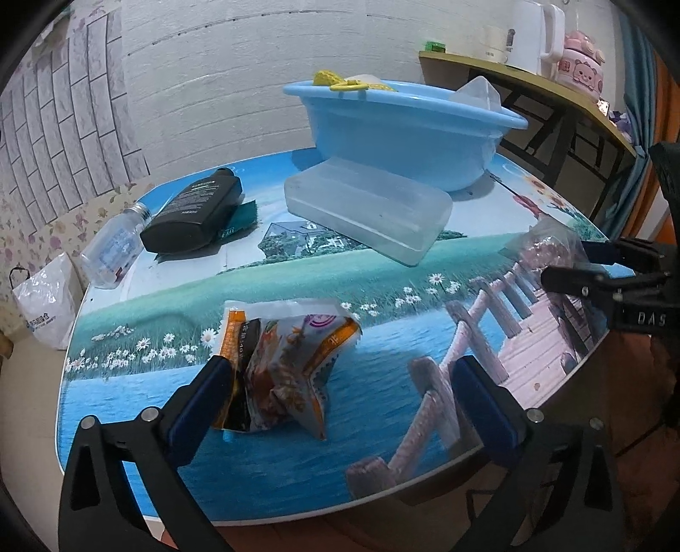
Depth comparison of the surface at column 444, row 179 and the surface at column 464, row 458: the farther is the surface at column 444, row 179.
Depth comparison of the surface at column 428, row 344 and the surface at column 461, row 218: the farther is the surface at column 461, row 218.
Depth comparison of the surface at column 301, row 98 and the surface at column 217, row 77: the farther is the surface at column 217, row 77.
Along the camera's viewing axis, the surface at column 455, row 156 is 18 centimetres out.
